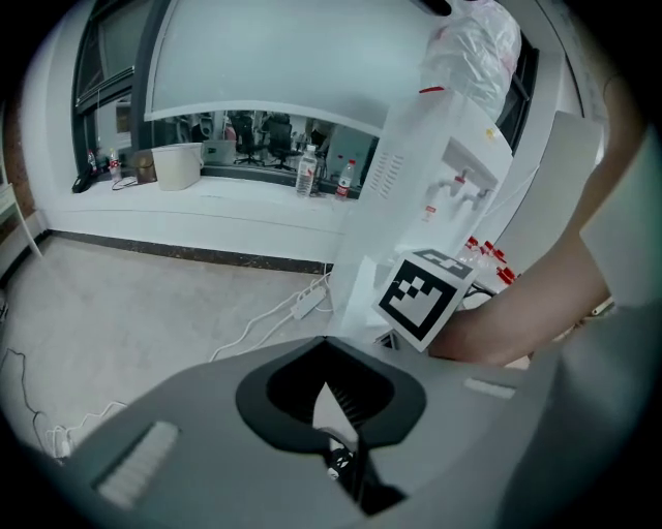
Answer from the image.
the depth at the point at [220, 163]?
It's about 78.7 cm away.
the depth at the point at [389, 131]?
It's about 36.2 cm away.
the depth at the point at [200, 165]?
It's about 59.7 cm away.
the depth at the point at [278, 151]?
It's about 81.6 cm away.
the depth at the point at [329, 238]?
It's about 73.3 cm away.
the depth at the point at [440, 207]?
It's about 33.6 cm away.
